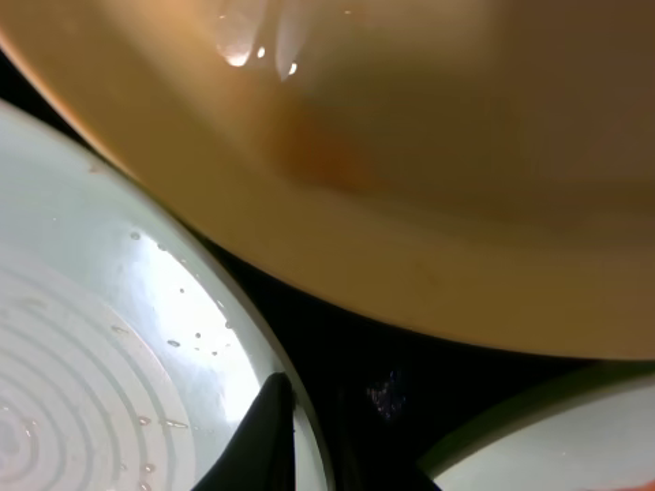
Of point (139, 292) and point (366, 41), the one in front from the camera's view is point (366, 41).
Point (591, 98) is at a depth of 8 centimeters.
The camera sees point (262, 201) at a depth of 9 centimeters.
The vector from point (543, 313) to point (485, 304) has a length of 1 centimeter.
